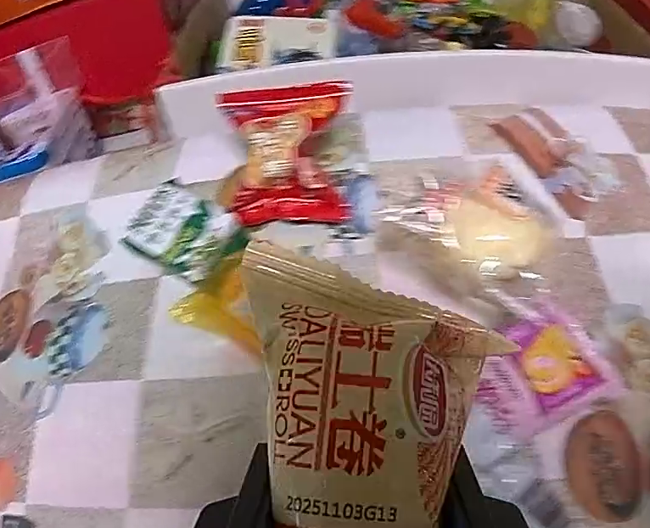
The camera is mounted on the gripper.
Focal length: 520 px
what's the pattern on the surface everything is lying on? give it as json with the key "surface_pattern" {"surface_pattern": "checkered"}
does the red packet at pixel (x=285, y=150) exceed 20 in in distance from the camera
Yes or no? no
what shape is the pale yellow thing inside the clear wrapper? roughly round
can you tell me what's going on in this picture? a gripper is holding a tan swiss roll packet over a checkered surface scattered with other colourful wrapped snacks.
